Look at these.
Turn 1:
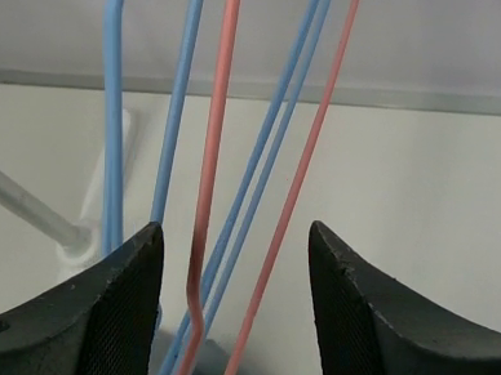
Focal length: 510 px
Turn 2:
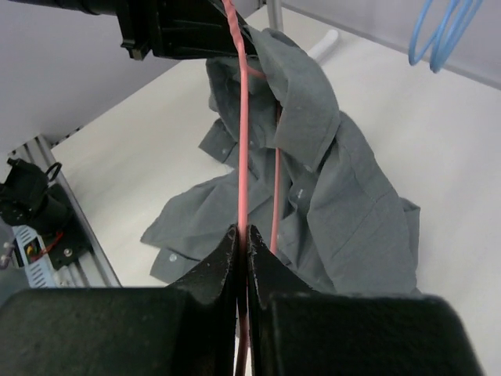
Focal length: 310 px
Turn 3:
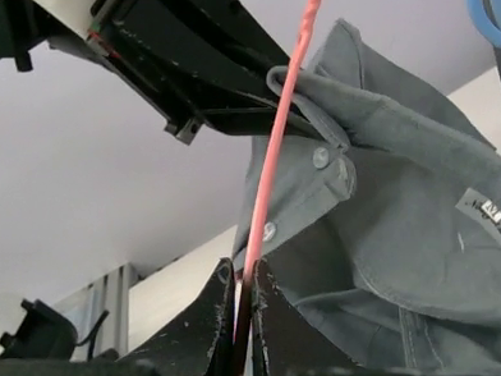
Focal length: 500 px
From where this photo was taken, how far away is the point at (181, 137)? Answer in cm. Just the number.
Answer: 29.8
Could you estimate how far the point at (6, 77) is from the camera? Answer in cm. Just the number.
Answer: 67.6
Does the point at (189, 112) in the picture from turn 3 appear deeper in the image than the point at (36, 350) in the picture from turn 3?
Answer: no
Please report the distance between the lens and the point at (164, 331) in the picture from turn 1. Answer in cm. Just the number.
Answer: 52.5
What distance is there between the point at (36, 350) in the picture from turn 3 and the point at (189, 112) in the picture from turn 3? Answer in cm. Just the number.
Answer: 31.6
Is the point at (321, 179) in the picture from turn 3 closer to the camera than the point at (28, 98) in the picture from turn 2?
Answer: yes
